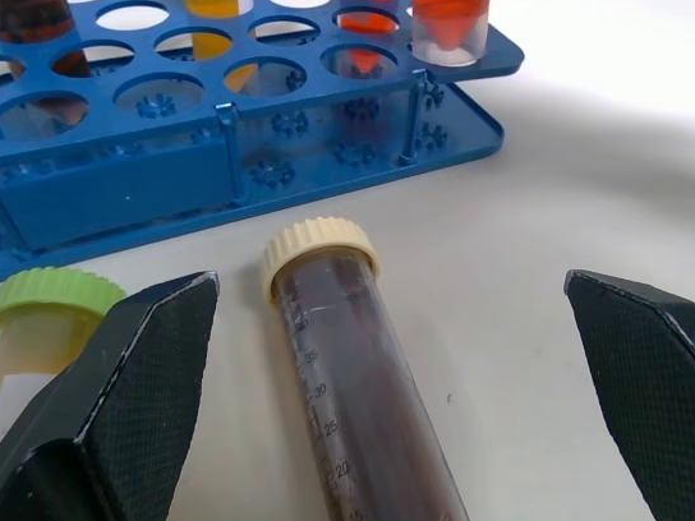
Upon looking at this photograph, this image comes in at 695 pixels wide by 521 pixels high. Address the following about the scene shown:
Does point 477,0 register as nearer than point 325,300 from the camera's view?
No

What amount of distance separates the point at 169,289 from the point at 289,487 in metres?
0.062

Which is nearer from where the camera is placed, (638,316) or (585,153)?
(638,316)

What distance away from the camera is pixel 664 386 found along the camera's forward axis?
0.072m

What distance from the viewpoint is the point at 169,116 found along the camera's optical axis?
14.7cm

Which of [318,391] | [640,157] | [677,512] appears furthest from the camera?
[640,157]

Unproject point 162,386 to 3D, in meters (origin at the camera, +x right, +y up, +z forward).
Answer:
(-0.027, -0.018, 0.073)

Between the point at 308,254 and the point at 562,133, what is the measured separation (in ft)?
0.469

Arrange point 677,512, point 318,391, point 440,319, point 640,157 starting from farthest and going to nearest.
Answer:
point 640,157 → point 440,319 → point 318,391 → point 677,512

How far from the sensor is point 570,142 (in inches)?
8.40

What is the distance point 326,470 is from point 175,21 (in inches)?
6.82

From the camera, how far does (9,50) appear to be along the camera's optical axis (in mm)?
171

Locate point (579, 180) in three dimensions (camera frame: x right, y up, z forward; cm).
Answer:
(9.1, 3.1, 19.6)

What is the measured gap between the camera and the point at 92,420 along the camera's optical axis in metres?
0.057

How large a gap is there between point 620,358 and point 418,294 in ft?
0.253

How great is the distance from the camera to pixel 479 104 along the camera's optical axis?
0.229m

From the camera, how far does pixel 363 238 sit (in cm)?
13.9

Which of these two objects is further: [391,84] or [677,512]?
[391,84]

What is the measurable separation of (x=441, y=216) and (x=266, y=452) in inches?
3.95

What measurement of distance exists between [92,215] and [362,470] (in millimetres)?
114

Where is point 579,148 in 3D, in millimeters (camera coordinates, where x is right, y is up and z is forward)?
(98, 47, 211)

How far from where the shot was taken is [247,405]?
0.131m

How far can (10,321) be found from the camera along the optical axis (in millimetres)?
120
